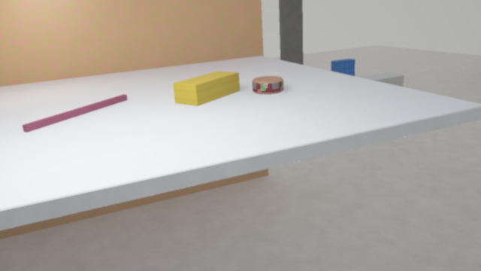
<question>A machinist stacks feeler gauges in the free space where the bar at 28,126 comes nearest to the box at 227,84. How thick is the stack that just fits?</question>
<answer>15.9 cm.</answer>
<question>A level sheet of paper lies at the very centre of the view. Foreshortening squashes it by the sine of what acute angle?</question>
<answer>19 degrees.</answer>
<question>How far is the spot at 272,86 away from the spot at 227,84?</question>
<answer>12.0 cm.</answer>
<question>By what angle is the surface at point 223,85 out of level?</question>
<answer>90 degrees.</answer>
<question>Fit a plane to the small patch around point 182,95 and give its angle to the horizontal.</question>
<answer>90 degrees.</answer>
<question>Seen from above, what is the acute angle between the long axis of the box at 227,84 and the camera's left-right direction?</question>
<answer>54 degrees.</answer>
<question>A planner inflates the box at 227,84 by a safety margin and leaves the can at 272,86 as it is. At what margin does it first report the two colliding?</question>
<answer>3.8 cm.</answer>
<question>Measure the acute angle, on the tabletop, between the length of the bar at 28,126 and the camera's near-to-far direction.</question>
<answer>31 degrees.</answer>
